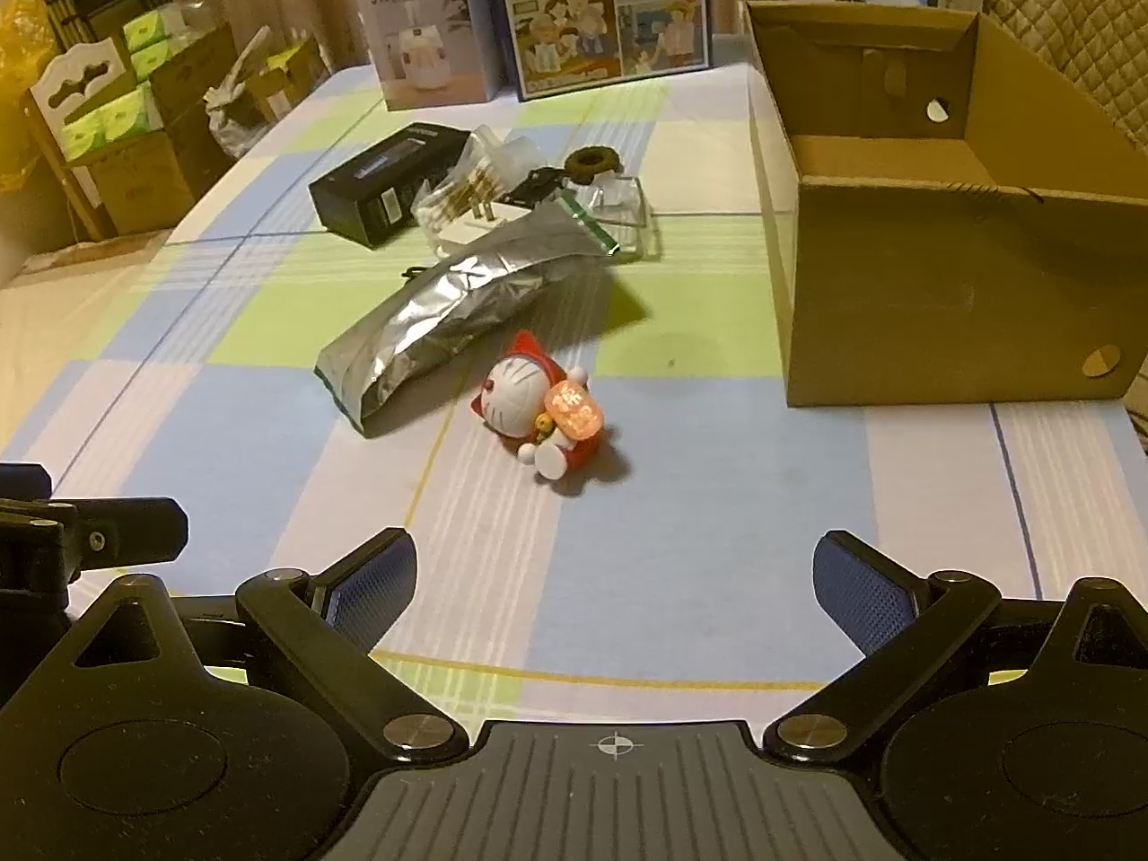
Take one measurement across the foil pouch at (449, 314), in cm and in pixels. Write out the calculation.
Real size ≈ 18.8 cm
Endpoints: (336, 399), (586, 213)
Apparent size = √((586 − 336)² + (399 − 213)²) = 312 px
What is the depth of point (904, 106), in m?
0.524
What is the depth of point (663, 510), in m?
0.307
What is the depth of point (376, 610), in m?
0.101
